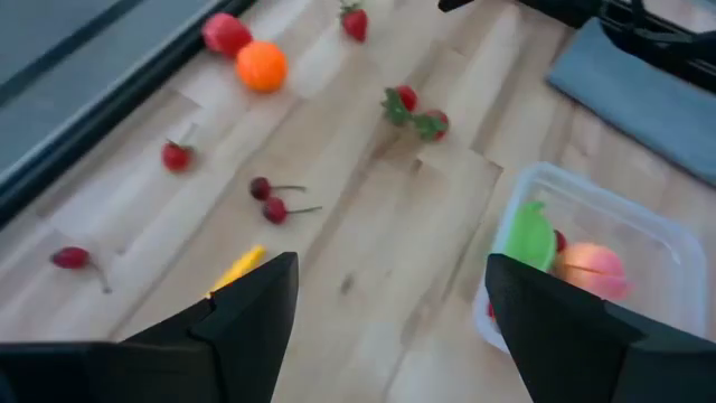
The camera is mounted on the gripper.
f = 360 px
Q: To bring the small red berry at pixel column 274, row 211 toward the strawberry at pixel column 431, row 122, should the gripper drag it rightward in the image?
A: yes
Q: Which side of the strawberry at pixel column 431, row 122 needs a block so the red fruit at pixel column 227, row 35 can't slide sideways into it, right or left, from the camera's view?
A: left
Q: With image rows numbered from the top starting at zero, is the row number of the red fruit at pixel column 227, row 35 smaller than that of the strawberry at pixel column 431, row 122?
A: yes
Q: Judging by the camera image, is 'the gripper is not to the right of the orange at pixel column 262, row 65' false or true?
A: false
